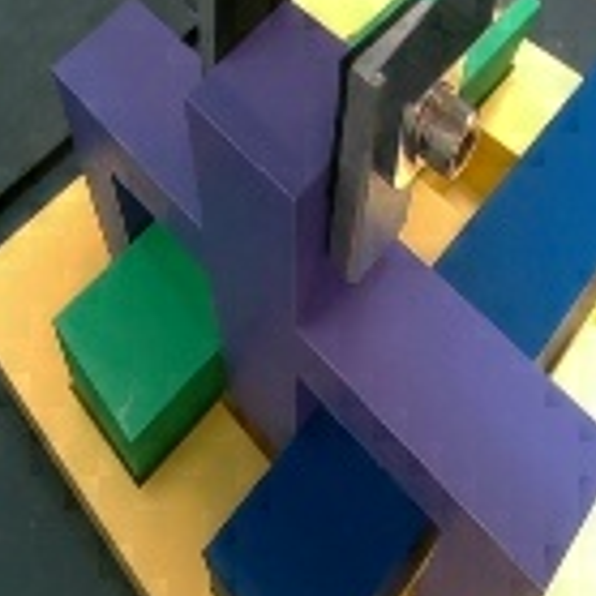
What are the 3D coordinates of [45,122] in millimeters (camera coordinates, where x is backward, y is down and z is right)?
(-337, -68, -130)

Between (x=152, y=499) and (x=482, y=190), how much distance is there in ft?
0.55

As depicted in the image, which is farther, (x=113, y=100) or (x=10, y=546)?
(x=10, y=546)

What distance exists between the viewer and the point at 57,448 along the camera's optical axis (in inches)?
8.37

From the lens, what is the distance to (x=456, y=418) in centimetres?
14.1

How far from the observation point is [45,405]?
0.22 m

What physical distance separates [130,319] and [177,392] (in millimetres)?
24

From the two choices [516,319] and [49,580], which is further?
[49,580]

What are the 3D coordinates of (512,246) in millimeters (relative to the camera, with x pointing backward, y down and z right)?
(-211, -12, 66)

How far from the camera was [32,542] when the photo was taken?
0.25 metres

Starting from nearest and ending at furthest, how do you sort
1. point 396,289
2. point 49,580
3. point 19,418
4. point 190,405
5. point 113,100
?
point 396,289 < point 113,100 < point 190,405 < point 49,580 < point 19,418

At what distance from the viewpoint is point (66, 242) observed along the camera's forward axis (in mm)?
251

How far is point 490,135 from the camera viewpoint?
0.27 m

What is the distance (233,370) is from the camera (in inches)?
7.70

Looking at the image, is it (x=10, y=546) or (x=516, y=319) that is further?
(x=10, y=546)

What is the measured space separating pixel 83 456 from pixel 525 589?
5.43 inches

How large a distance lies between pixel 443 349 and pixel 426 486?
0.02m

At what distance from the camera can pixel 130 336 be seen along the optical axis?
0.643ft

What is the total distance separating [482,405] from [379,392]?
21 millimetres

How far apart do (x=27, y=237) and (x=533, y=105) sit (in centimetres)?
20.5

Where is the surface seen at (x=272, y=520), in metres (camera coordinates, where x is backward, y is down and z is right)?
(-0.170, 0.043, -0.007)

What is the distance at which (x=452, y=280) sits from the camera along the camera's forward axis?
0.20m

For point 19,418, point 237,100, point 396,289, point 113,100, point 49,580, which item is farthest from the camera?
point 19,418
